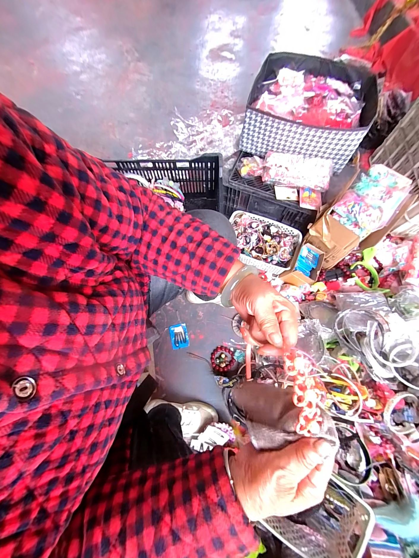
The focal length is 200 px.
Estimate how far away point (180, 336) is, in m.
0.77
